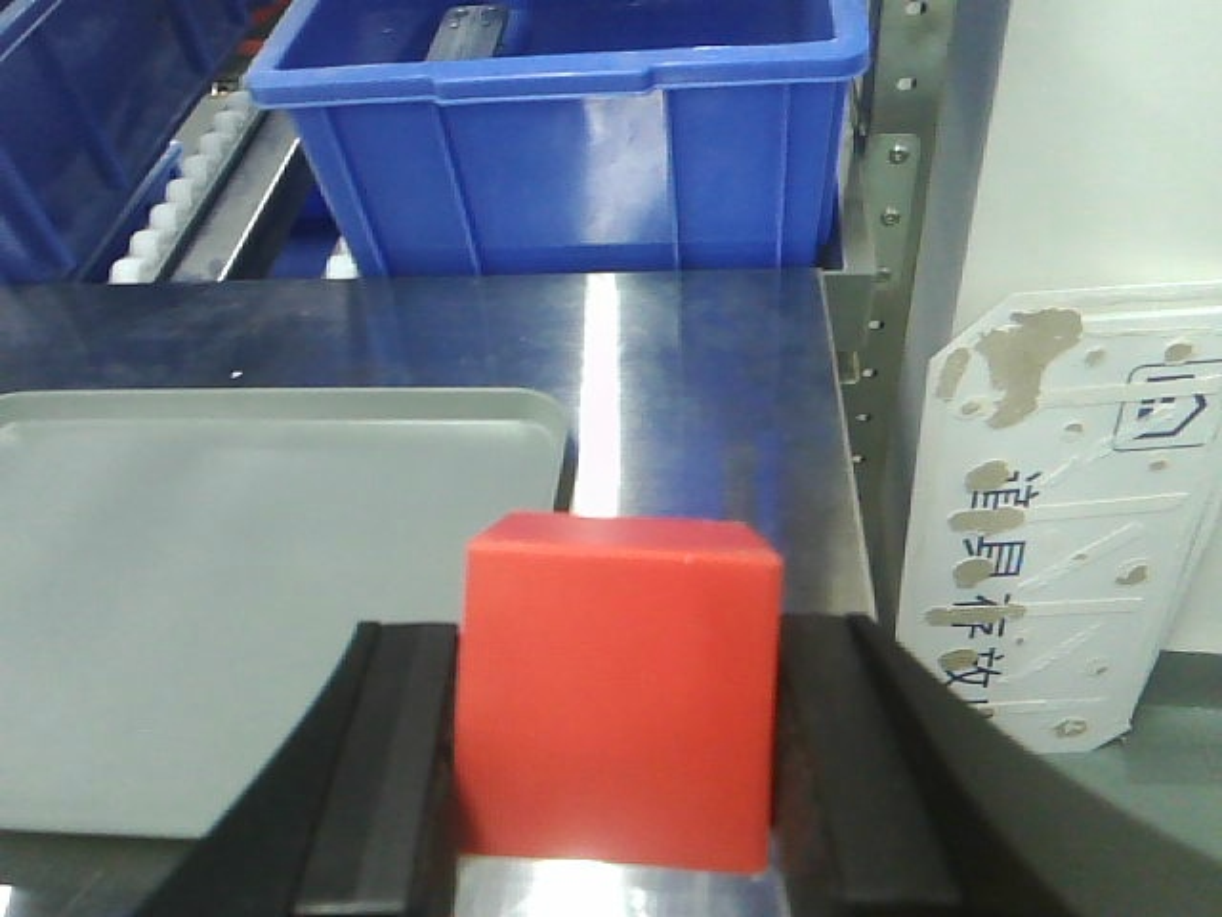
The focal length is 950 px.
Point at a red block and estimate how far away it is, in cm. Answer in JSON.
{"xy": [617, 648], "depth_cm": 9.7}
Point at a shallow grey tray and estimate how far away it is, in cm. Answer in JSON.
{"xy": [201, 539], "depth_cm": 44.8}
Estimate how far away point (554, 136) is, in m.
0.559
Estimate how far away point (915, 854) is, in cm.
7.9
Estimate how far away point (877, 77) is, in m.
0.661
